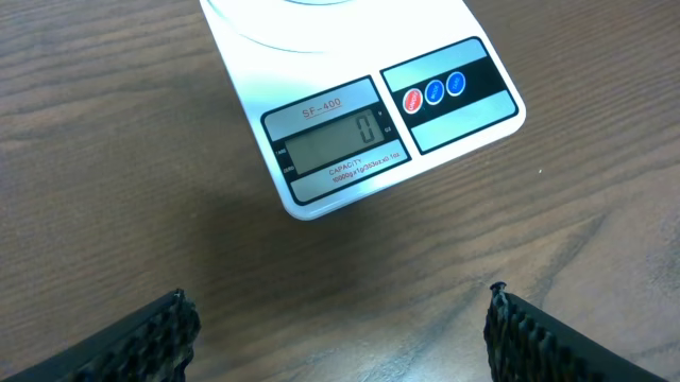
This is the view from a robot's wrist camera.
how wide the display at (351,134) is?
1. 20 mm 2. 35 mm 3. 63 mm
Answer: 1.
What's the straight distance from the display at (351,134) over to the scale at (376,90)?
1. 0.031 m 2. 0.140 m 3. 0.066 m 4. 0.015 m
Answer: 1.
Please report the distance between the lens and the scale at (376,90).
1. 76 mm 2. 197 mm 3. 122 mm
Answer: 2.
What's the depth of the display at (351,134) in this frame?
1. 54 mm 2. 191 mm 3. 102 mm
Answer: 2.
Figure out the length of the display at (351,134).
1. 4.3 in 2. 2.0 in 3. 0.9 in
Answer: 2.
